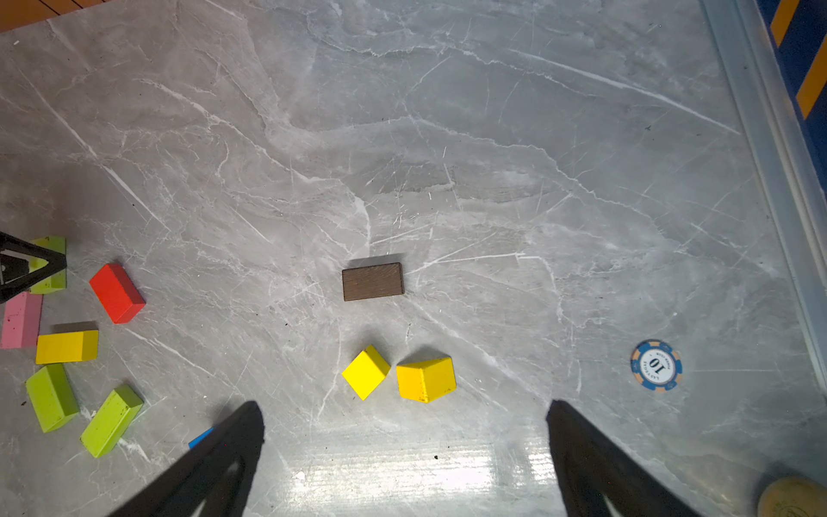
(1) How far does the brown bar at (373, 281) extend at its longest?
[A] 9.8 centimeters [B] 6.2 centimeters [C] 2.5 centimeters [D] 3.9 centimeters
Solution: B
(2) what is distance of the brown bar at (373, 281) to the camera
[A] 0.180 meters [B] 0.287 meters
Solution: B
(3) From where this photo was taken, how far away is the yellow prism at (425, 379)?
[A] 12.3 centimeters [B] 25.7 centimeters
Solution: B
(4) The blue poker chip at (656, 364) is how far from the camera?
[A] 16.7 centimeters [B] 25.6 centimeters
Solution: B
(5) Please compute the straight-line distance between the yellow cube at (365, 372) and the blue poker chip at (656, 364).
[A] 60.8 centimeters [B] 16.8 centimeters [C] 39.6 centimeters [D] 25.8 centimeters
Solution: D
